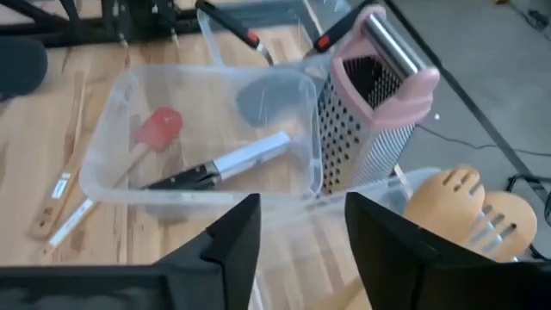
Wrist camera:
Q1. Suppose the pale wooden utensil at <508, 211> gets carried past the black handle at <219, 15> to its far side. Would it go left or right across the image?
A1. Left

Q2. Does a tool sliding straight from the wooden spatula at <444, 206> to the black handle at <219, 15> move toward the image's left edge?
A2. Yes

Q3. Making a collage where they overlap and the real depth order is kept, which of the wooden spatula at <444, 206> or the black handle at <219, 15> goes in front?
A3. The wooden spatula

